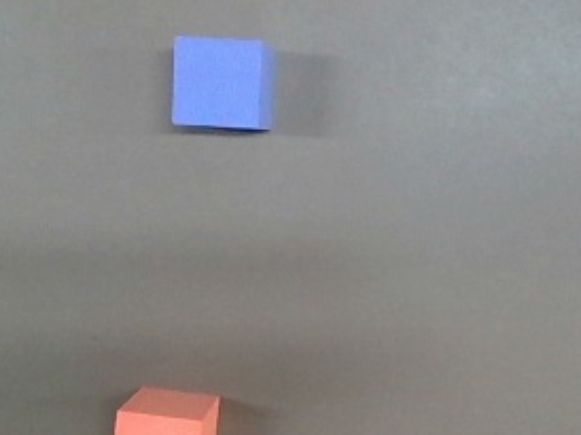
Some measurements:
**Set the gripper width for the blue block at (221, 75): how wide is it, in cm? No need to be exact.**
7 cm

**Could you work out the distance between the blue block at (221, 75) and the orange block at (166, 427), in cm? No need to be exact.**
25 cm

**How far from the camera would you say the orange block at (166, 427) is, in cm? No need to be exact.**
58 cm

